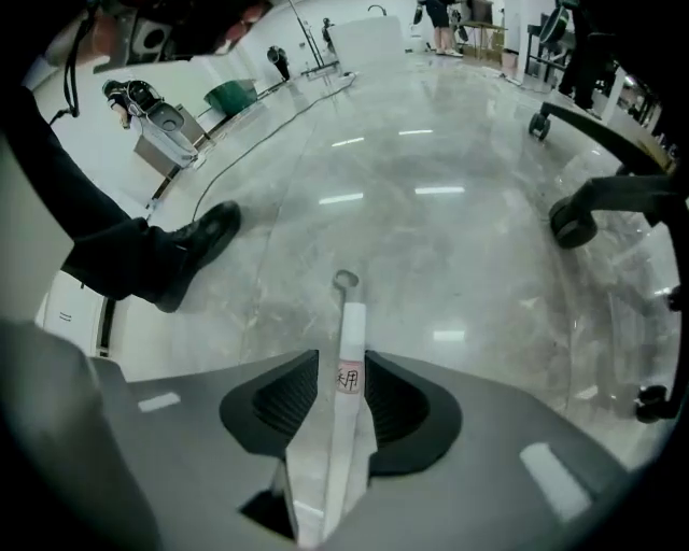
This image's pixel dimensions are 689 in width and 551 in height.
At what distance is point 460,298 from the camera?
0.496ft

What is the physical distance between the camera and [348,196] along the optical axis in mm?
253

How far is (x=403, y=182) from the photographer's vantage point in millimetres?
231

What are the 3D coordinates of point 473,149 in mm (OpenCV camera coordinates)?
(254, -237, 217)

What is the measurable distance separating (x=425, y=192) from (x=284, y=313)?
267 mm

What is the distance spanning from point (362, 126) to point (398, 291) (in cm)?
44.0

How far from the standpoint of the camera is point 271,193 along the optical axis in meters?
0.33

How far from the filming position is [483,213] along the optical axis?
17.3 cm

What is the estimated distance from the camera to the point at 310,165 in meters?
0.33

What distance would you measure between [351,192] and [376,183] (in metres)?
0.04

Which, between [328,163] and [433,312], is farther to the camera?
[328,163]

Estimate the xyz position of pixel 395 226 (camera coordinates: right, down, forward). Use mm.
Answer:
(72, -61, 206)

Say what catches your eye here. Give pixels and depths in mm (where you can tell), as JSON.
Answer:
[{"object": "black shoe", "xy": [188, 252]}, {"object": "slim white broom handle", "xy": [349, 323]}, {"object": "grey marble floor", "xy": [464, 203], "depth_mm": 186}]

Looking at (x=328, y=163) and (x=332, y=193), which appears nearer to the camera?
(x=332, y=193)

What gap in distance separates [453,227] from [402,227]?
0.07 meters

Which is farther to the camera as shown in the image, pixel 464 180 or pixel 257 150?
pixel 257 150

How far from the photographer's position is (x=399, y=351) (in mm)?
153

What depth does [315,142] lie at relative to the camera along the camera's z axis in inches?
14.66
